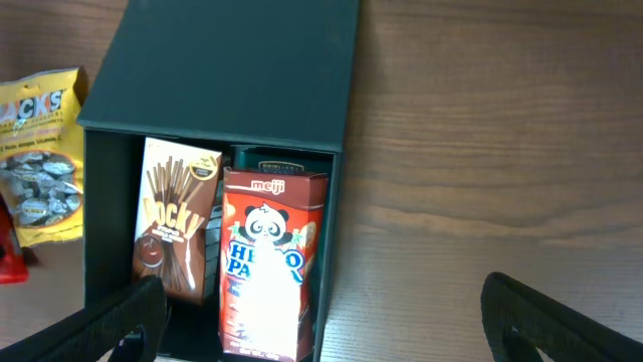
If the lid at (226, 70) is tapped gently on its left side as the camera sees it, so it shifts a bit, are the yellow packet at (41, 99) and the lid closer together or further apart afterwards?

Further apart

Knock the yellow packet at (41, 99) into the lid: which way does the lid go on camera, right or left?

Right

